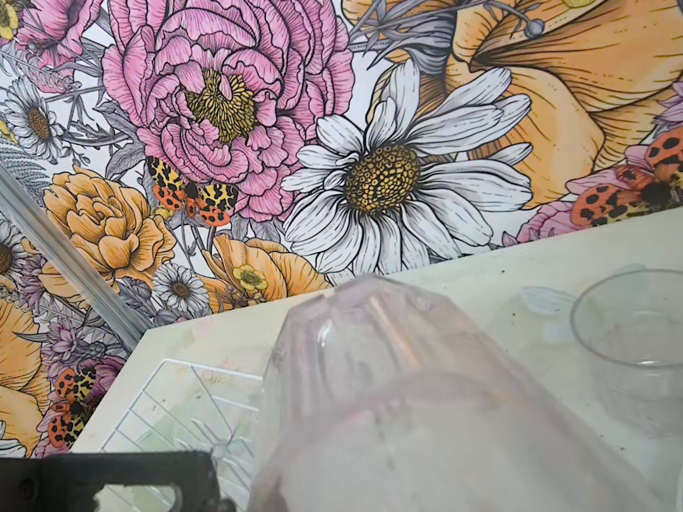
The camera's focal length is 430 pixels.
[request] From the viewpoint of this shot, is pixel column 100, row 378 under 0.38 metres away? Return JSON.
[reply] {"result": false}
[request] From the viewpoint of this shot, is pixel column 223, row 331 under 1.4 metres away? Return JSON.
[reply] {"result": true}
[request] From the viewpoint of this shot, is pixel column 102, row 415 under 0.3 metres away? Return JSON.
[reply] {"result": false}
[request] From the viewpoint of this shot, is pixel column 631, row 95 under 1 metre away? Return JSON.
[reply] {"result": true}
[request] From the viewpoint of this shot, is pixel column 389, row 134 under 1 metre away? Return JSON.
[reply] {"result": true}
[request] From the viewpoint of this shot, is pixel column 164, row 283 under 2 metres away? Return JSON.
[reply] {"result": true}
